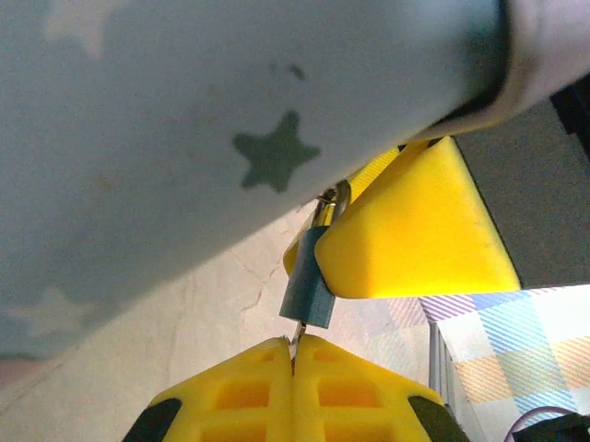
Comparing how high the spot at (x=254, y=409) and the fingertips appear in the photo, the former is lower.
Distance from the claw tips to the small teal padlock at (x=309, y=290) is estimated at 1.9 cm.
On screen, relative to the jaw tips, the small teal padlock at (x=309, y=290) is higher.
